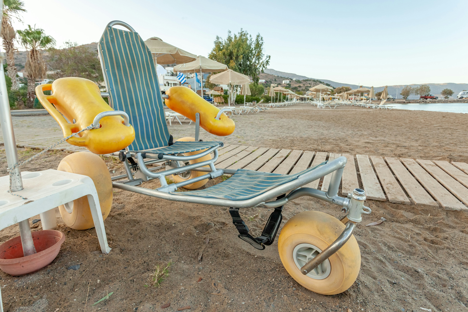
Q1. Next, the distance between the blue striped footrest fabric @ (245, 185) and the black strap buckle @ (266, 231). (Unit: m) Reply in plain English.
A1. Looks like 0.24 m.

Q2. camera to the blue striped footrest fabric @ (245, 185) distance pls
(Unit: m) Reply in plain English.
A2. It's about 1.30 m away.

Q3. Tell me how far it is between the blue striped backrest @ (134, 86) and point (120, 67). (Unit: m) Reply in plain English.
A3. Best guess: 0.14 m.

